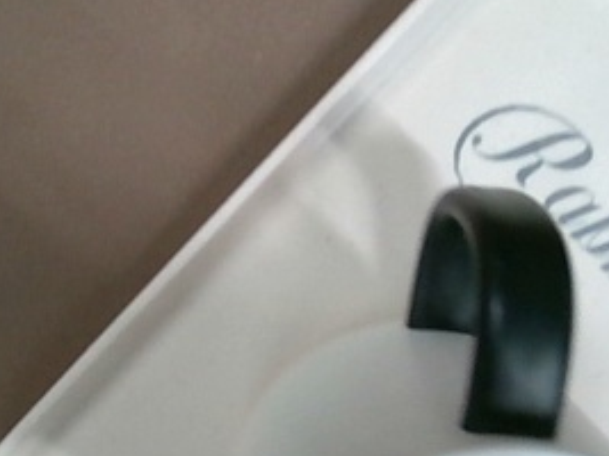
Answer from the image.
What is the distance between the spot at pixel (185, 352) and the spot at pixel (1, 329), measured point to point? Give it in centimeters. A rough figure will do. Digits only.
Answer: 5
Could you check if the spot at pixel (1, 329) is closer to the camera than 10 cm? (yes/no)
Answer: No.
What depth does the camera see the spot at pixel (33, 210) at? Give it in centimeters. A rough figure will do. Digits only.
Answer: 21
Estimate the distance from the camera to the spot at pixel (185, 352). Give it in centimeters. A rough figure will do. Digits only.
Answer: 21
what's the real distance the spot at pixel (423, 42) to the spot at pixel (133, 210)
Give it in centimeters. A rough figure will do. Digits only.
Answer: 8
